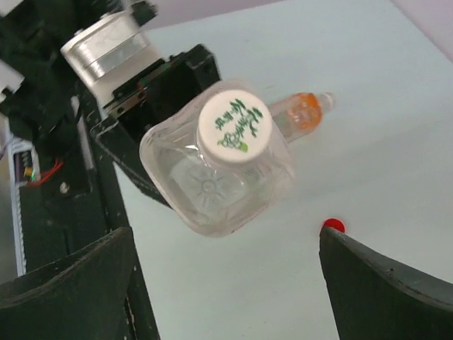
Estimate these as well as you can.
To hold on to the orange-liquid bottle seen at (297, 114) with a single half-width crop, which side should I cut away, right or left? left
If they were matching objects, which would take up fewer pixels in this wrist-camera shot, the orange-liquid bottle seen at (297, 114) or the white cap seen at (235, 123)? the orange-liquid bottle
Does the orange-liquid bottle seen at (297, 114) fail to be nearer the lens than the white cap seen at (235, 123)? yes
